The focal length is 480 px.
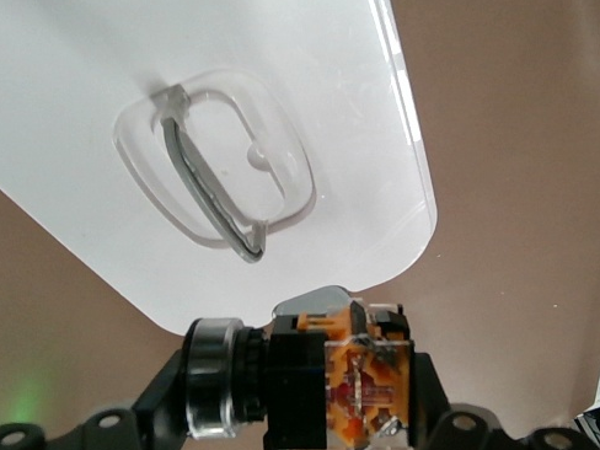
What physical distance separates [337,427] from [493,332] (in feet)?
2.443

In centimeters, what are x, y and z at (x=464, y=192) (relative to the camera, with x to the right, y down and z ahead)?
(19.3, -3.8, 54.9)

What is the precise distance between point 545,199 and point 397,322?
0.518 meters

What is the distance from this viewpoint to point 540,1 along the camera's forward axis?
1.302ft

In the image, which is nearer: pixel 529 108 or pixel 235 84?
pixel 235 84

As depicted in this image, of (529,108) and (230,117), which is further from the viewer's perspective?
(529,108)

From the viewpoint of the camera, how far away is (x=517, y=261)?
66.5cm

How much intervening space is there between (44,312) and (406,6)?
521 millimetres

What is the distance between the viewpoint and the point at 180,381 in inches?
5.55

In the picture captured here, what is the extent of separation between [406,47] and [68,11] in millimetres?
287

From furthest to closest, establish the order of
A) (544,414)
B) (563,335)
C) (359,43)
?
(544,414)
(563,335)
(359,43)

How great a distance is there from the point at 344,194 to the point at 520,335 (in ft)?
2.158

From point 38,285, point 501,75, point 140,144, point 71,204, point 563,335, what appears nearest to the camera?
point 140,144

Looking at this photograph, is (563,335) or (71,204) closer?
(71,204)

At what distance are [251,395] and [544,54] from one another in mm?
441

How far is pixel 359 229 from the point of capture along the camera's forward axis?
1.117 ft

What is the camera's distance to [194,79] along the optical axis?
0.245 m

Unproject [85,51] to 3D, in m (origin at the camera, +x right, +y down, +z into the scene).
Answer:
(-0.101, -0.082, 0.227)

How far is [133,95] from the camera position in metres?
0.246

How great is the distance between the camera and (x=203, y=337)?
0.143 m

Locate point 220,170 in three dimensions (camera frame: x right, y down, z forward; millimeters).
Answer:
(-47, -33, 288)

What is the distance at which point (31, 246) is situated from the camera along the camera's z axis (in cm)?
50.8

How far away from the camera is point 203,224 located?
32.0cm
